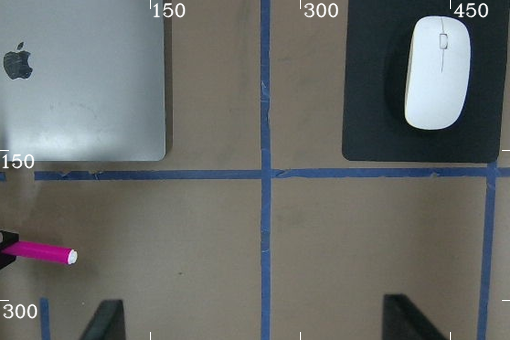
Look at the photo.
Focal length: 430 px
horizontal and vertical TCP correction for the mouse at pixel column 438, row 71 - right by 200 mm, up by 109 mm
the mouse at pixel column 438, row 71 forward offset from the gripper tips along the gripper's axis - 265 mm
